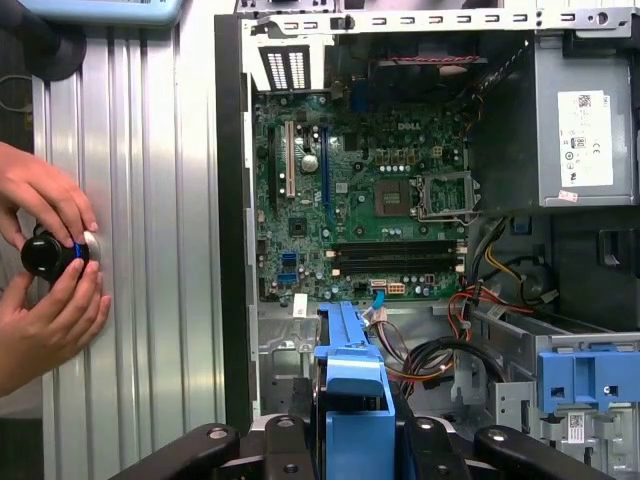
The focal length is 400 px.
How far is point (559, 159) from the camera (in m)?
0.319
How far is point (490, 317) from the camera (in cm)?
39.8
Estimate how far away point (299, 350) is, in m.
0.324
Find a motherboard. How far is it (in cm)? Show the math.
Position in the image: (365, 202)
Opposite edges: (363, 113), (366, 299)
Size in pixels = sqrt((366 - 363)**2 + (299 - 113)**2) = 186 px
Actual size ~ 21.7 cm
Distance from the camera = focal length * actual size / size in pixels = 400 * 21.7 / 186 = 46.7 cm
